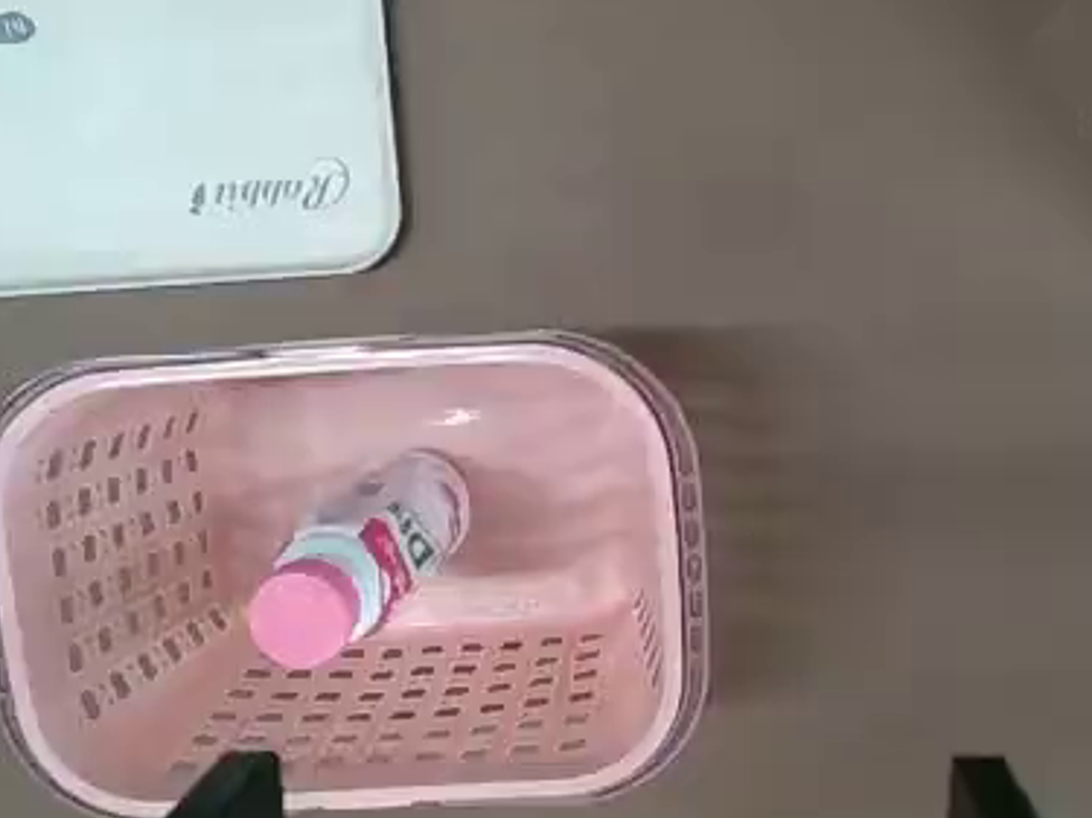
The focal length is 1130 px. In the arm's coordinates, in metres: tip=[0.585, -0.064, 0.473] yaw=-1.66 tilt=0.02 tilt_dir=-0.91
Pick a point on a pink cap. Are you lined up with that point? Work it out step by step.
Pink cap: at (307, 609)
Going straight down, the gripper lands at: (664, 449)
Offset right in the picture ≈ -0.137 m
Offset up in the picture ≈ -0.058 m
Picture right, in the arm's axes = (cos(yaw), sin(yaw)) = (cos(-1.66), sin(-1.66)) = (-0.089, -0.996)
Picture up, in the arm's axes = (-sin(yaw), cos(yaw)) = (0.996, -0.089)
Move = offset right × picture right + offset up × picture up = -0.137 × (-0.089, -0.996) + (-0.058) × (0.996, -0.089) = (-0.046, 0.142) m
Goal = tip + move = (0.585, -0.064) + (-0.046, 0.142) = (0.539, 0.078) m
Length of the move = √((-0.046)² + 0.142²) = 0.149 m
Lined up (within 0.02 m)? 0.149 ≥ 0.02, so no
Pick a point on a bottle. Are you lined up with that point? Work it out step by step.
Bottle: at (350, 563)
Going straight down, the gripper lands at: (664, 449)
Offset right in the picture ≈ -0.126 m
Offset up in the picture ≈ -0.046 m
Picture right, in the arm's axes = (cos(yaw), sin(yaw)) = (cos(-1.66), sin(-1.66)) = (-0.089, -0.996)
Picture up, in the arm's axes = (-sin(yaw), cos(yaw)) = (0.996, -0.089)
Move = offset right × picture right + offset up × picture up = -0.126 × (-0.089, -0.996) + (-0.046) × (0.996, -0.089) = (-0.035, 0.130) m
Goal = tip + move = (0.585, -0.064) + (-0.035, 0.130) = (0.550, 0.066) m
Length of the move = √((-0.035)² + 0.130²) = 0.135 m
Lined up (within 0.02 m)? 0.135 ≥ 0.02, so no
